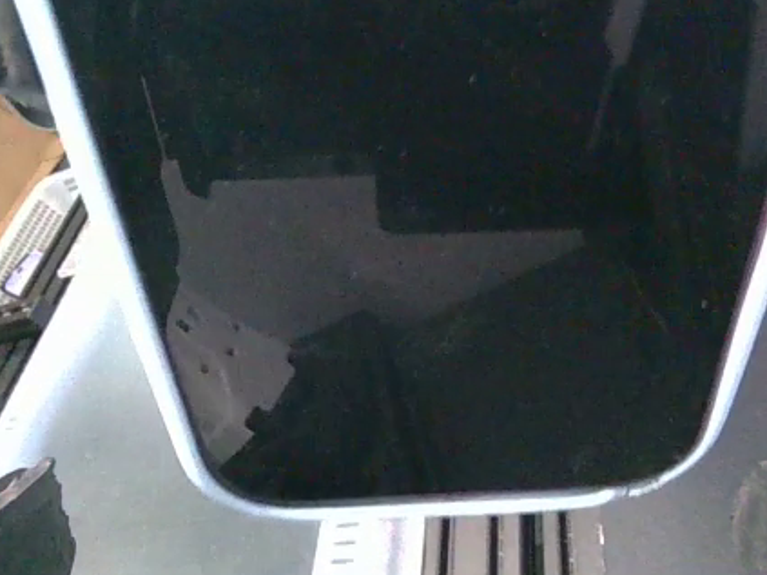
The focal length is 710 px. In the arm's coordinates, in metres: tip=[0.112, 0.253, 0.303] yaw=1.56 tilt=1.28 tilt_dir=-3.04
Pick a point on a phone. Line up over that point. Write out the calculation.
Phone: at (445, 194)
Going straight down, the gripper lands at: (429, 535)
Gap right in the image: about 0.019 m
Gap up in the image: about 0.016 m
Image right, in the arm's axes = (cos(yaw), sin(yaw)) = (cos(1.56), sin(1.56)) = (0.011, 1.000)
Image up, in the arm's axes = (-sin(yaw), cos(yaw)) = (-1.000, 0.011)
Move = gap right * image right + gap up * image up = 0.019 * (0.011, 1.000) + 0.016 * (-1.000, 0.011) = (-0.016, 0.019) m
Goal = tip + move = (0.112, 0.253) + (-0.016, 0.019) = (0.096, 0.272) m
Distance to move = sqrt((-0.016)^2 + 0.019^2) = 0.025 m
Lined up already (within 0.02 m)? 0.025 >= 0.02, so no
